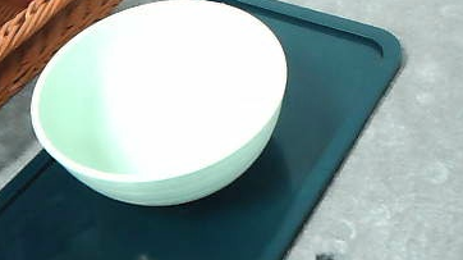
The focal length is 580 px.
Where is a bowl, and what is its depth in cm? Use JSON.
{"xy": [156, 106], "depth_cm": 35.6}
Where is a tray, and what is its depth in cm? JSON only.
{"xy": [47, 241], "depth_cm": 31.8}
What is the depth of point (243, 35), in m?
0.331
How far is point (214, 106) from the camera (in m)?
0.350
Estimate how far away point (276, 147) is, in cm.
34.0
